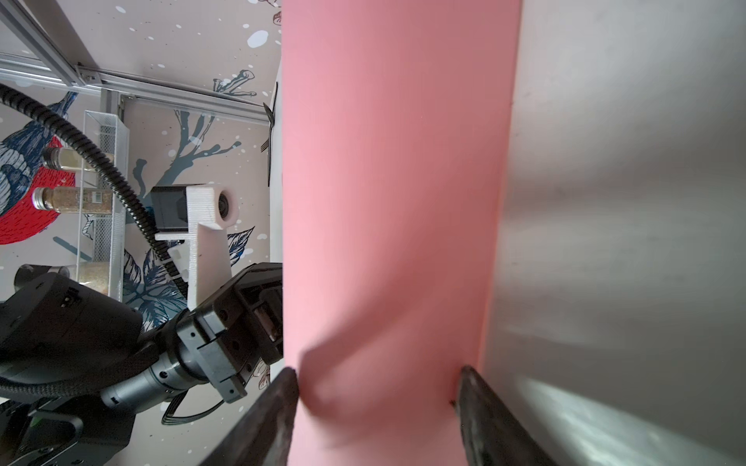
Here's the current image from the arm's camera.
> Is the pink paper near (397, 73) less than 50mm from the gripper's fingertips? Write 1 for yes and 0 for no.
0
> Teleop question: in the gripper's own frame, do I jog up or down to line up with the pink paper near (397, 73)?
up
